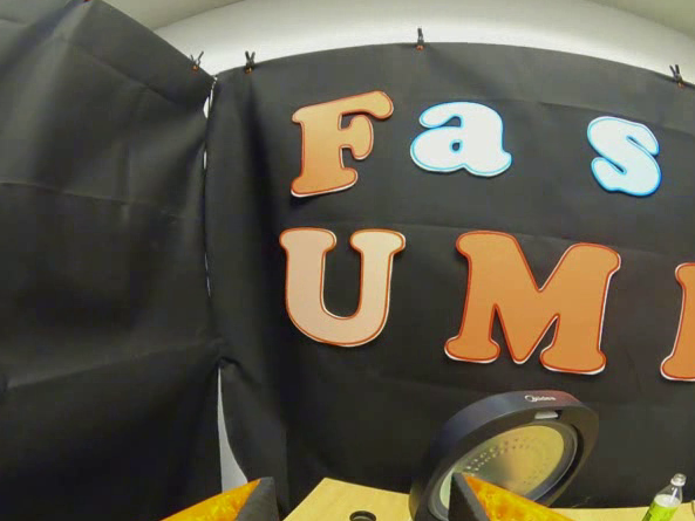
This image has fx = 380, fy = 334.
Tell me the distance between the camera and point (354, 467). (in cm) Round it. approx. 86 cm
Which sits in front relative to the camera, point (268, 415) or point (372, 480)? point (372, 480)
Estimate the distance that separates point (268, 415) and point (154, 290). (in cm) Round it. approx. 55 cm
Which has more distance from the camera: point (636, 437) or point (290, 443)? point (290, 443)
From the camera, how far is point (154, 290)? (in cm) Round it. approx. 83 cm
